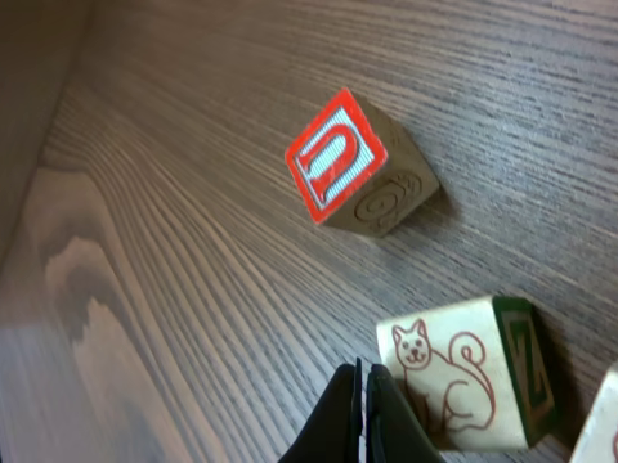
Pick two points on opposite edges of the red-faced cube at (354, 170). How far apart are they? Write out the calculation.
Real size ~ 4.0 cm
Endpoints: (313, 121), (398, 221)
Size in the image = sqrt((398 - 313)**2 + (221 - 121)**2) = 131 px
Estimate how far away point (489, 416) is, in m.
0.083
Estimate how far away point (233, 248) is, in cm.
19.0
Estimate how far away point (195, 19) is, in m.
0.246
